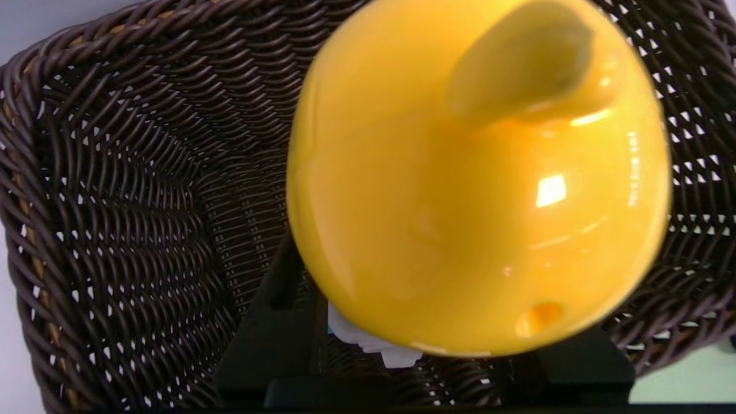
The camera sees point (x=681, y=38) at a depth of 0.166 meters.
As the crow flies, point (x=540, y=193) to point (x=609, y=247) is 0.019 meters.
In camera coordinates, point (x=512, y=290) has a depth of 0.067 meters.
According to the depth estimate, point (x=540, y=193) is 0.062 meters from the camera.
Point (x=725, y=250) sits 0.156 meters from the camera.
